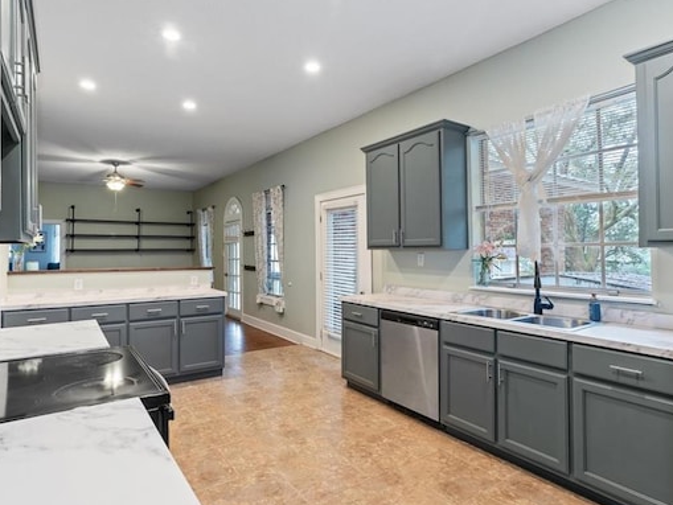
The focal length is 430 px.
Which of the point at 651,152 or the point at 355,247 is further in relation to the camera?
the point at 355,247

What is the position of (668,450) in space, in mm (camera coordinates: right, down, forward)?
(1543, 924, 2104)

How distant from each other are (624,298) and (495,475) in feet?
4.55

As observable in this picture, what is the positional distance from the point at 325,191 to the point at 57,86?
3.12 meters

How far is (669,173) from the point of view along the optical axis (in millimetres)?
2324

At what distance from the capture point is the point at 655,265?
8.89ft

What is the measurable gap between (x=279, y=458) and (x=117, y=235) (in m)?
8.07

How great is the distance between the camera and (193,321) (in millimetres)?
4414

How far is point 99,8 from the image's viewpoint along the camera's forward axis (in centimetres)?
275

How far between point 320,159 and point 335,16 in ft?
9.20

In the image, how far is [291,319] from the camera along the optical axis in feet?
21.0

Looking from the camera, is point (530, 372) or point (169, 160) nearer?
point (530, 372)

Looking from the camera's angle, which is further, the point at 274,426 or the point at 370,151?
the point at 370,151

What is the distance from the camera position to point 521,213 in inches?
125

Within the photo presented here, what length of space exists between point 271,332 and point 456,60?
15.8 feet

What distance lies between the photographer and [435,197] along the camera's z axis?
12.1 ft

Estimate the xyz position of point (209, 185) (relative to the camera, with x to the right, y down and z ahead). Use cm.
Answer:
(-286, -150, 943)

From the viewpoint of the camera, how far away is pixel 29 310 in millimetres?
3566

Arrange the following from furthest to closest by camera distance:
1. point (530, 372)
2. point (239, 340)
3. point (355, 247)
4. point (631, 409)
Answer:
point (239, 340)
point (355, 247)
point (530, 372)
point (631, 409)

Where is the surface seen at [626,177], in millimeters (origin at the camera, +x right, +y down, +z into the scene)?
(1876, -486, 2914)

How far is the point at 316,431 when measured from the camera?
3225 mm

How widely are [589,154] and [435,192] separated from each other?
1106mm

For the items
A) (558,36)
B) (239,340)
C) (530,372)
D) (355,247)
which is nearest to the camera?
(530,372)
